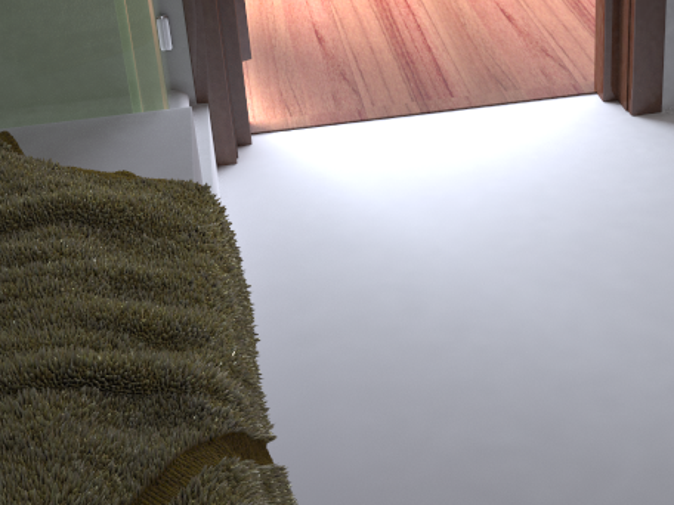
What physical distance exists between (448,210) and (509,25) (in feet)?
2.80

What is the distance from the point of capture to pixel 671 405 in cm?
171

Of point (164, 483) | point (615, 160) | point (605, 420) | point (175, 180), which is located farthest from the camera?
point (615, 160)

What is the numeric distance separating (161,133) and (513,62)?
140 centimetres

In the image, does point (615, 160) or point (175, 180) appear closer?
point (175, 180)

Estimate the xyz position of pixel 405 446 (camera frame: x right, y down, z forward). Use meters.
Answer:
(0.09, 0.25, 1.68)

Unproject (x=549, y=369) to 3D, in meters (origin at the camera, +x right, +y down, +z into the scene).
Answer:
(0.29, 0.16, 1.80)

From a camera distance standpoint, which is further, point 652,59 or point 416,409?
point 652,59

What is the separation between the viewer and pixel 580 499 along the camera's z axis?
1569mm

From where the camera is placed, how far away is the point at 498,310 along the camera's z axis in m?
1.93

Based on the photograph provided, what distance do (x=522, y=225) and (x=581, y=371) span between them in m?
0.41

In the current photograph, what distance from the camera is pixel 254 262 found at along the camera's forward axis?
2111 mm

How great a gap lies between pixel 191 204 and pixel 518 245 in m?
0.93

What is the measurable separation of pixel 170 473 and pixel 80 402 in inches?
3.6

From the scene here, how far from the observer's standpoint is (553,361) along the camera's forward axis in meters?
1.81

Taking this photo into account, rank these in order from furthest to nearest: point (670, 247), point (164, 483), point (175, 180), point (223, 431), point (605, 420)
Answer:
point (670, 247) → point (605, 420) → point (175, 180) → point (223, 431) → point (164, 483)

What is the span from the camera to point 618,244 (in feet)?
6.78

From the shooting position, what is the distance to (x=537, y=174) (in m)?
2.29

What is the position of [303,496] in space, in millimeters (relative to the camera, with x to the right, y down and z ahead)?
(-40, 298, 1613)

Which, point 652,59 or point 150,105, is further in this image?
point 652,59

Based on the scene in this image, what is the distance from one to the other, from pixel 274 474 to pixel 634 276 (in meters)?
1.07

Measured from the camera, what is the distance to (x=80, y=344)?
40.2 inches

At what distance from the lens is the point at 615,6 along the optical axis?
244 centimetres
